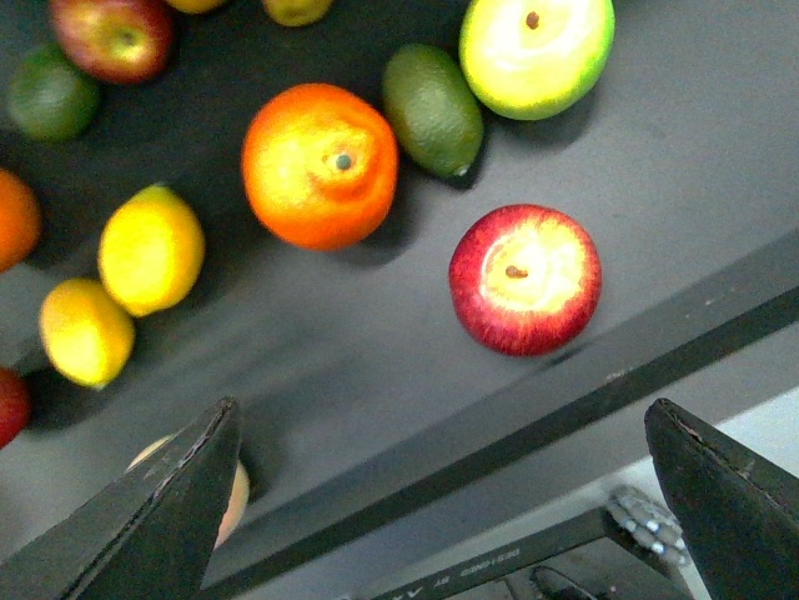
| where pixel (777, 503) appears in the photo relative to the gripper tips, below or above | below |
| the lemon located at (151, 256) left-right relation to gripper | left |
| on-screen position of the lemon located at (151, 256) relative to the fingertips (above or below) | above |
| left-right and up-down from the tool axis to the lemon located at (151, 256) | left 17 centimeters; down 7 centimeters |
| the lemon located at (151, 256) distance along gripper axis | 22 centimeters |
